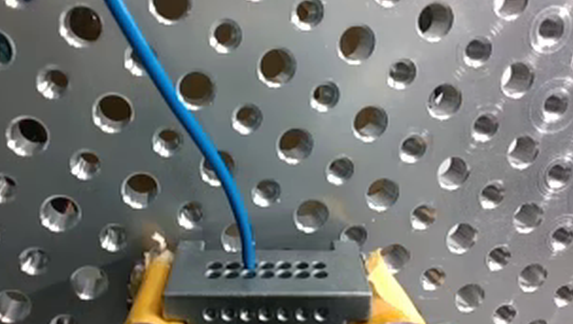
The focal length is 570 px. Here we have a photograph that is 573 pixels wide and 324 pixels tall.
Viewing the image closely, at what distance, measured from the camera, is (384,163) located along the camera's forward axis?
15.2cm

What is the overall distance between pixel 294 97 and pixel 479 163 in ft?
0.182

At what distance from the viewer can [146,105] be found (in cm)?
13.4

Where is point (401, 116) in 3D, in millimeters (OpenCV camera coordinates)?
(30, -12, 149)

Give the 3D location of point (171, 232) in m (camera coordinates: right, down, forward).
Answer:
(-0.030, 0.018, 0.144)

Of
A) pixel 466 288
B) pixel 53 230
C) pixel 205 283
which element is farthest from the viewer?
pixel 466 288

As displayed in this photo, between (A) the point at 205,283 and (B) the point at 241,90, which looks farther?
(B) the point at 241,90

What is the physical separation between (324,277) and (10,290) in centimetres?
8.0

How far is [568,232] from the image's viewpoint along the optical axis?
6.78 inches

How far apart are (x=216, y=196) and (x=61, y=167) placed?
0.038 metres

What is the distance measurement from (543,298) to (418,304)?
40 mm

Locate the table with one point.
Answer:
[496, 235]

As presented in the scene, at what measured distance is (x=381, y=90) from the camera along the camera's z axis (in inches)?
5.73

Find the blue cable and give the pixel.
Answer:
(171, 93)

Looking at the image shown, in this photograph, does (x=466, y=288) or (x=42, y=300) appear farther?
(x=466, y=288)

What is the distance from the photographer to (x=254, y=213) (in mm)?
147

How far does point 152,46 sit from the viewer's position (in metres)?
0.130

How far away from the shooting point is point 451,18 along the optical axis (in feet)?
0.473

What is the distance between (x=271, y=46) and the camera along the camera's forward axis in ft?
0.445
